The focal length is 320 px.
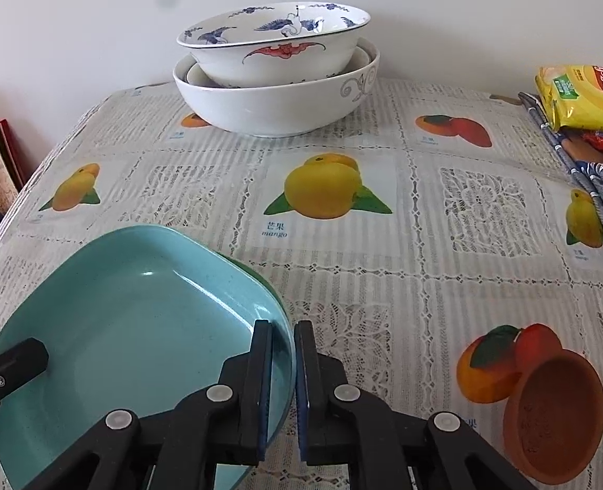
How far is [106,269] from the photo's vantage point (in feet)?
0.522

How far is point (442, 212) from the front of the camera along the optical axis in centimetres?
22.2

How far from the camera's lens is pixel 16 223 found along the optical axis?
0.804 ft

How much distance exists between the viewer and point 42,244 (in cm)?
22.3

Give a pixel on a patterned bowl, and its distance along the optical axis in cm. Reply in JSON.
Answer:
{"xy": [271, 43], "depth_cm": 19.9}

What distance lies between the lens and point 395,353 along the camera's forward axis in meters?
0.163

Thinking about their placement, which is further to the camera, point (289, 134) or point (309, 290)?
point (289, 134)

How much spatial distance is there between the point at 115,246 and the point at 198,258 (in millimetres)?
54

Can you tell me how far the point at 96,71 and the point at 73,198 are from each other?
28.2 centimetres

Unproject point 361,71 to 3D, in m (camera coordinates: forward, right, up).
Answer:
(0.225, 0.049, 0.135)

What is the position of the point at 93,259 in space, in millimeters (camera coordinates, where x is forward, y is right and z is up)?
(154, -116, -8)

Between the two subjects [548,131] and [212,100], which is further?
[548,131]

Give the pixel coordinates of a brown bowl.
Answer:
[554,416]

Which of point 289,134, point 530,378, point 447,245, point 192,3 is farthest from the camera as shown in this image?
point 192,3

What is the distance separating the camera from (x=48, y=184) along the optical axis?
0.278 m

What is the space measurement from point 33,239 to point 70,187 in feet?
0.227

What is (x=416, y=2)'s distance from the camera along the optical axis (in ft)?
0.983

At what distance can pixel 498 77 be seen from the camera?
35.1 cm

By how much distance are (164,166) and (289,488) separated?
0.881 feet
